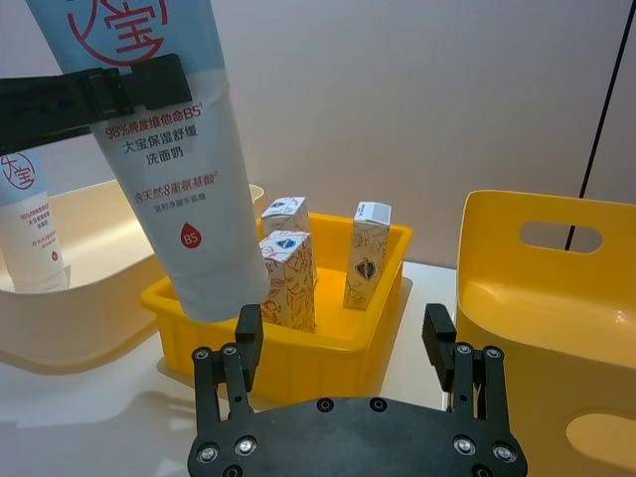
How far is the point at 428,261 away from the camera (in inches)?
20.76

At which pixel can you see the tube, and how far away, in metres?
(168, 179), 0.168 metres

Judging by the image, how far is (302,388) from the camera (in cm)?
27.5

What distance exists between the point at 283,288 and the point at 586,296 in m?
0.346

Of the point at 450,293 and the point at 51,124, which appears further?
the point at 450,293

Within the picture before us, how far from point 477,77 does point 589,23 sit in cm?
10.8

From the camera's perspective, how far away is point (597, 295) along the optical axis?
1.375 feet

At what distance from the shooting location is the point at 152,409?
0.944ft

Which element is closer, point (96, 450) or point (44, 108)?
point (44, 108)

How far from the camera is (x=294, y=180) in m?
0.555

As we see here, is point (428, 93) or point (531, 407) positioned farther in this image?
point (428, 93)

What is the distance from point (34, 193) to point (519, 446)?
462 millimetres

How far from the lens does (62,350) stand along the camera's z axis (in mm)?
309

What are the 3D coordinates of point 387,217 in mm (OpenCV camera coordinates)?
(66, -21, 384)

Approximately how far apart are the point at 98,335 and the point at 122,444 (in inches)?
3.79

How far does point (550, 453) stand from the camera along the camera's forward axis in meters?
0.212

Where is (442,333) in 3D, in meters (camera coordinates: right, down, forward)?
(0.049, 0.038, 0.154)

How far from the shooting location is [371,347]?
0.297 m
